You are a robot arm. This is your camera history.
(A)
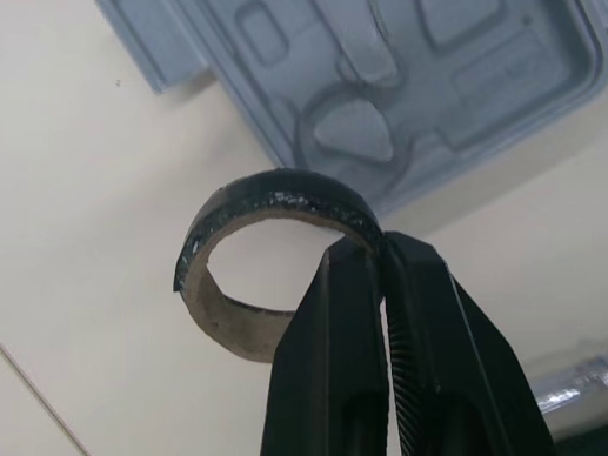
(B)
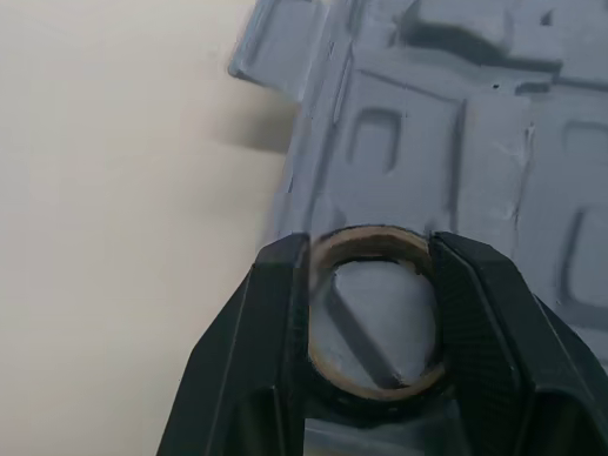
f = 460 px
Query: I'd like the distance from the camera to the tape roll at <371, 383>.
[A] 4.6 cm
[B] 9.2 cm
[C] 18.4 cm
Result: [B]
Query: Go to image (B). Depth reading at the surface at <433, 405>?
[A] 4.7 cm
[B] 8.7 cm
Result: [B]
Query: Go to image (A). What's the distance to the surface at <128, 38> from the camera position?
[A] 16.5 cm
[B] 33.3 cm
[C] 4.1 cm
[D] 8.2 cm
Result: [A]
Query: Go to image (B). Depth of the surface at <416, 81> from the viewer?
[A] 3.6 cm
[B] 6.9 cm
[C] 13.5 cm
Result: [C]
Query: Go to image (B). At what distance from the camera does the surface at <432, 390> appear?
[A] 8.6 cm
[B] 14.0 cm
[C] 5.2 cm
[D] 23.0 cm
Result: [A]
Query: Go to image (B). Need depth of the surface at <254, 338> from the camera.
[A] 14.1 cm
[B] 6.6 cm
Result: [B]
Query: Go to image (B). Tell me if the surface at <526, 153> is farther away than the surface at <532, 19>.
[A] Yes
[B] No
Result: [B]
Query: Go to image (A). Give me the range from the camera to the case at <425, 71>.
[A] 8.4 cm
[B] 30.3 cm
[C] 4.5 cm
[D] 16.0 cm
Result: [D]
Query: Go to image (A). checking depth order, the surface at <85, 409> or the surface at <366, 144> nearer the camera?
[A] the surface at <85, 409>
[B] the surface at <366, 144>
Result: [B]
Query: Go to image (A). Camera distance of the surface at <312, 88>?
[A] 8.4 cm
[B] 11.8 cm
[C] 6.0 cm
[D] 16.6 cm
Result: [D]
